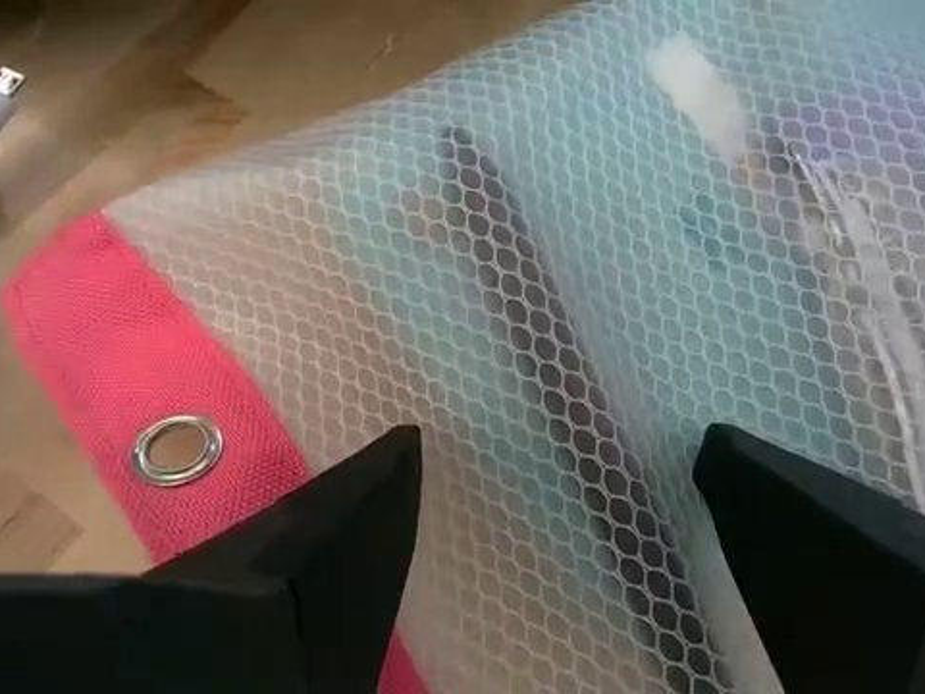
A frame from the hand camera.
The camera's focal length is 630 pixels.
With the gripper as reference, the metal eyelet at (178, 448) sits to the left.
